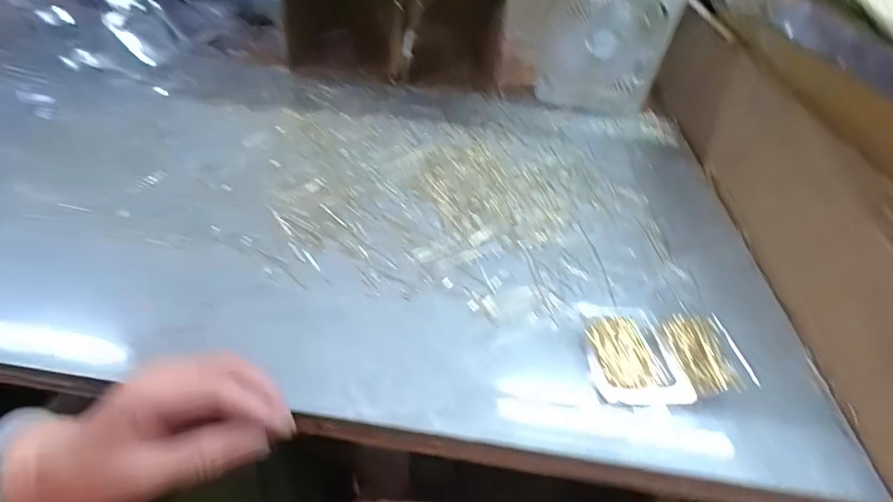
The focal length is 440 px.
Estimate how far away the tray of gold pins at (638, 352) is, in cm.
37.0
